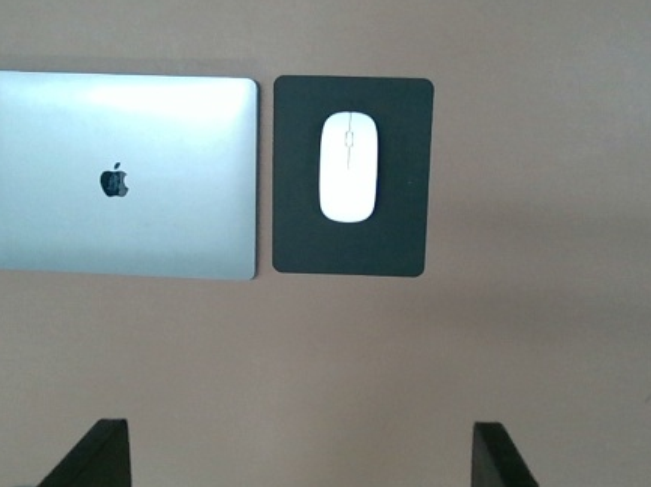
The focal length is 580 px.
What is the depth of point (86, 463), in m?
0.12
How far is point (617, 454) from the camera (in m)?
0.66
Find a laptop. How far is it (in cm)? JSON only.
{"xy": [110, 173], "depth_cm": 61.1}
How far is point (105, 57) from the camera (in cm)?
59.7
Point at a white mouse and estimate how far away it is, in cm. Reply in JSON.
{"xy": [351, 136], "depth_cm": 59.4}
